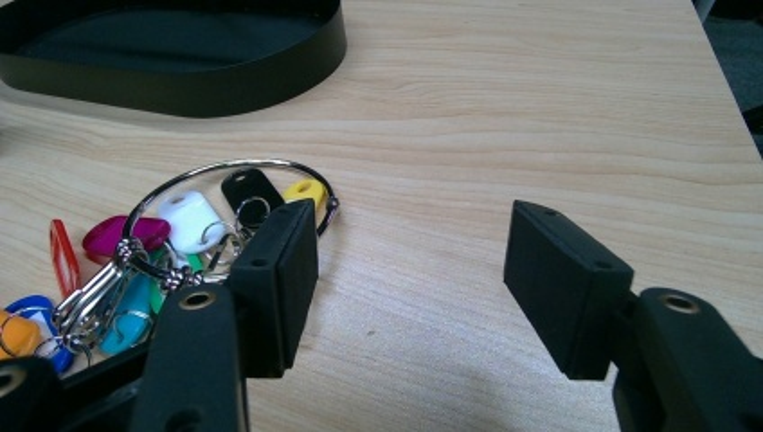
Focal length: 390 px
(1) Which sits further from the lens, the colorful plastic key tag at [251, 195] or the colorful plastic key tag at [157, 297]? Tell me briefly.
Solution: It would be the colorful plastic key tag at [251, 195].
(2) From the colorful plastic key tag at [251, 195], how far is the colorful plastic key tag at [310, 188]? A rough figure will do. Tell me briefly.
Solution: They're about 0.03 m apart.
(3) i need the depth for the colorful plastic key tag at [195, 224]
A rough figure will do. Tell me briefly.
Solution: Its depth is about 0.17 m.
